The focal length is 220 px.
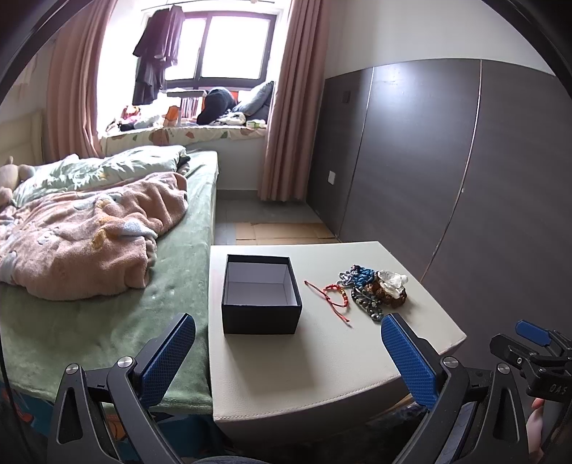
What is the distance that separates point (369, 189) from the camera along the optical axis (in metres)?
1.175

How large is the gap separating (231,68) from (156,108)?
1011 millimetres

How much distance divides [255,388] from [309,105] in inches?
73.06

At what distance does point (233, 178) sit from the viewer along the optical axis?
6.174ft

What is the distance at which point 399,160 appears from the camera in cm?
92.6

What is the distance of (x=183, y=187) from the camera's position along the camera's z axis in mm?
725

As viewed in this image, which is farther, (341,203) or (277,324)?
(341,203)

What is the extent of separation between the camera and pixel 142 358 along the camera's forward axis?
0.206 feet

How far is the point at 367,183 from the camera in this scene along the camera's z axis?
1192 mm

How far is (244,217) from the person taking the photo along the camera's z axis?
5.488ft

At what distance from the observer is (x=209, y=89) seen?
7.193 feet

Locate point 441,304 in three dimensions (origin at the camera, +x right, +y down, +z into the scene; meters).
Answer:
(0.604, 0.270, 0.676)

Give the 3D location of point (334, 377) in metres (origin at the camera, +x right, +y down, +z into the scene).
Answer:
(0.062, 0.185, 0.235)

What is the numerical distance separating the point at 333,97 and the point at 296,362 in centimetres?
179.4

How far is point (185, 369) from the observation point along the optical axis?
21.7 cm

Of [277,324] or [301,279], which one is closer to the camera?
[277,324]

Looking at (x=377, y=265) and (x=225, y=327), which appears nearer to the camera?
(x=225, y=327)

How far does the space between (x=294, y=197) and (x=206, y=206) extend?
4.473 ft

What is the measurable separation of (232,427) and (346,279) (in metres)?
0.334

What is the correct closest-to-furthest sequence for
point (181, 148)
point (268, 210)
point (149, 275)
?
1. point (149, 275)
2. point (181, 148)
3. point (268, 210)

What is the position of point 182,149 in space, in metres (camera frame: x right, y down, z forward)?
(-0.537, -0.441, 1.016)

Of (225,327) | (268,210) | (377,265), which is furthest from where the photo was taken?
(268,210)

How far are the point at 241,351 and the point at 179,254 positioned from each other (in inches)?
10.34
